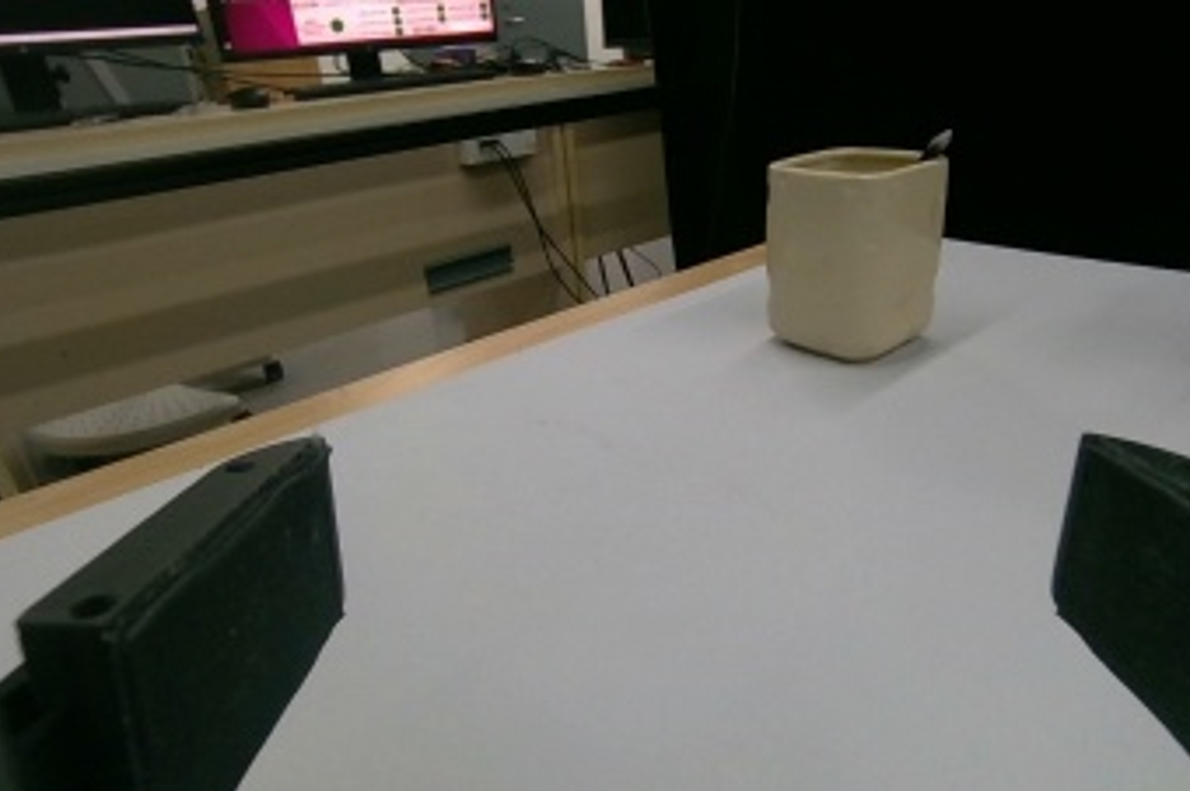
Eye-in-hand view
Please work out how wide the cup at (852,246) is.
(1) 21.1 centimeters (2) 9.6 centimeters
2

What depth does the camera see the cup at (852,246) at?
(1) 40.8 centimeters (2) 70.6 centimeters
1

